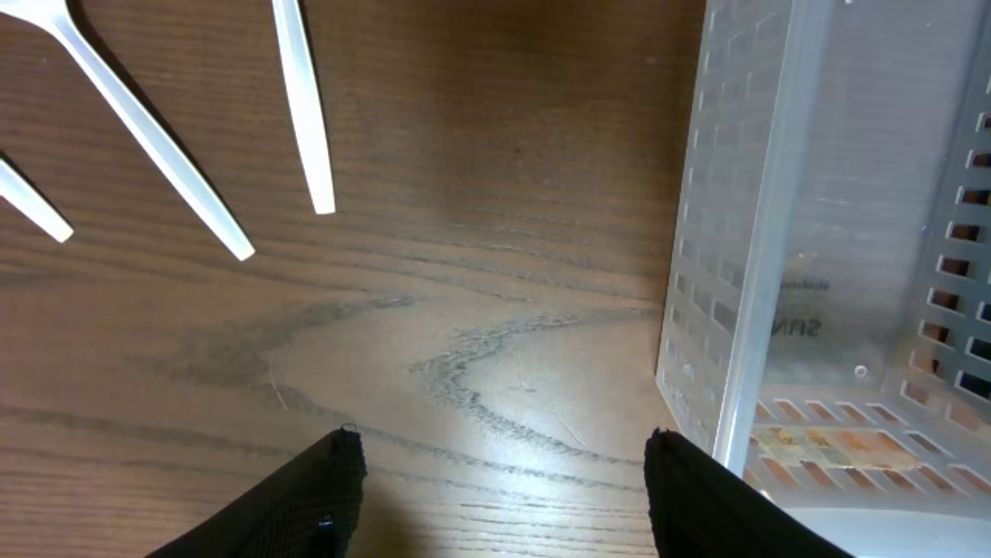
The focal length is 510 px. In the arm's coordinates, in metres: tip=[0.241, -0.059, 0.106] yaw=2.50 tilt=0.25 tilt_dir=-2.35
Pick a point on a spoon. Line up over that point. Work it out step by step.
Spoon: pixel (177, 169)
Spot straight below the gripper: (487, 302)
Gap right in the image ≈ -0.121 m
Gap up in the image ≈ 0.054 m
Image right, in the arm's axes = (cos(yaw), sin(yaw)) = (cos(2.50), sin(2.50)) = (-0.801, 0.598)
Image up, in the arm's axes = (-sin(yaw), cos(yaw)) = (-0.598, -0.801)
Move = gap right × image right + gap up × image up = -0.121 × (-0.801, 0.598) + 0.054 × (-0.598, -0.801) = (0.065, -0.116) m
Target = tip + move = (0.241, -0.059) + (0.065, -0.116) = (0.306, -0.175) m
Length of the move = √(0.065² + (-0.116)²) = 0.133 m
Lined up before moving (within 0.02 m)? 0.133 ≥ 0.02, so no
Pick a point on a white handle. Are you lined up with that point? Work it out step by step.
White handle: pixel (294, 48)
Spot straight below the gripper: (487, 302)
Gap right in the image ≈ -0.072 m
Gap up in the image ≈ 0.098 m
Image right, in the arm's axes = (cos(yaw), sin(yaw)) = (cos(2.50), sin(2.50)) = (-0.801, 0.598)
Image up, in the arm's axes = (-sin(yaw), cos(yaw)) = (-0.598, -0.801)
Move = gap right × image right + gap up × image up = -0.072 × (-0.801, 0.598) + 0.098 × (-0.598, -0.801) = (-0.001, -0.122) m
Target = tip + move = (0.241, -0.059) + (-0.001, -0.122) = (0.240, -0.181) m
Length of the move = √((-0.001)² + (-0.122)²) = 0.122 m
Lined up (within 0.02 m)? 0.122 ≥ 0.02, so no
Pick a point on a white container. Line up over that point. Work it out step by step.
White container: pixel (824, 363)
Spot straight below the gripper: (487, 302)
Gap right in the image ≈ 0.148 m
Gap up in the image ≈ -0.028 m
Image right, in the arm's axes = (cos(yaw), sin(yaw)) = (cos(2.50), sin(2.50)) = (-0.801, 0.598)
Image up, in the arm's axes = (-sin(yaw), cos(yaw)) = (-0.598, -0.801)
Move = gap right × image right + gap up × image up = 0.148 × (-0.801, 0.598) + (-0.028) × (-0.598, -0.801) = (-0.102, 0.111) m
Target = tip + move = (0.241, -0.059) + (-0.102, 0.111) = (0.139, 0.052) m
Length of the move = √((-0.102)² + 0.111²) = 0.151 m
Lined up before moving (within 0.02 m)? 0.151 ≥ 0.02, so no
